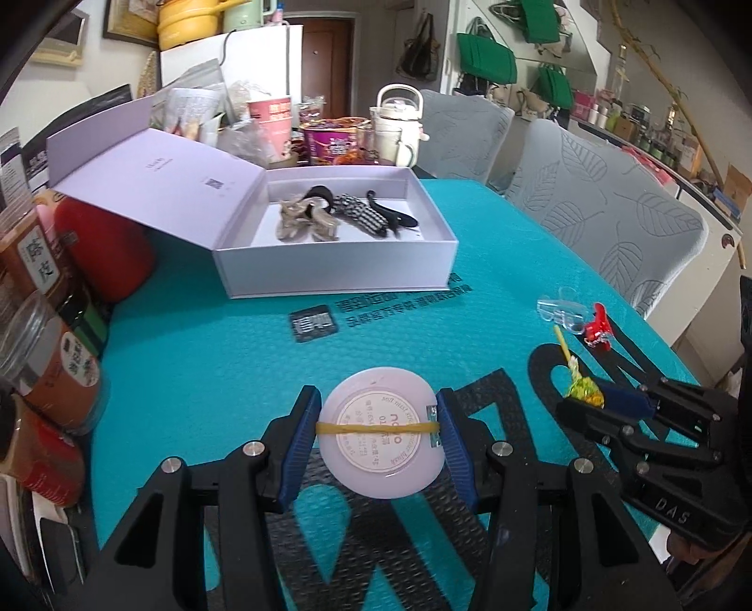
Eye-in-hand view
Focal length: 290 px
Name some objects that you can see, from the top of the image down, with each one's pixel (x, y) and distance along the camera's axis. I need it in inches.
gray covered chair: [467, 135], 26.9 in
lavender cardboard box: [221, 203], 10.2 in
black hair clip: [395, 219], 13.4 in
clear plastic hair clip: [565, 311], 9.9 in

